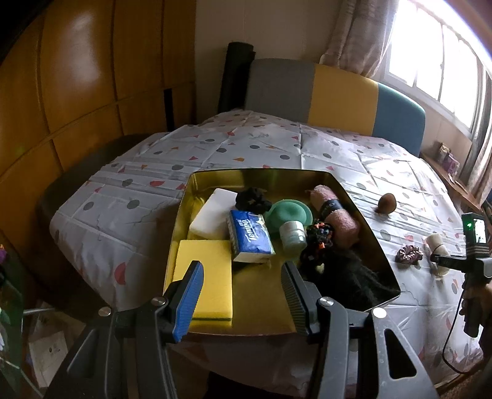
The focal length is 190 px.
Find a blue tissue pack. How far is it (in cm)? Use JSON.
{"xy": [251, 236], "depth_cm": 24.1}
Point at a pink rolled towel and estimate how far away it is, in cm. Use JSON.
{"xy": [335, 215], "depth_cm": 27.3}
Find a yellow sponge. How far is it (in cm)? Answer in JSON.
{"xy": [216, 276], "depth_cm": 20.0}
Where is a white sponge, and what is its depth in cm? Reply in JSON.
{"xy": [212, 215], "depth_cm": 29.1}
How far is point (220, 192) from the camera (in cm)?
32.4
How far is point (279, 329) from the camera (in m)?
0.187
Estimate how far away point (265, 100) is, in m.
0.925
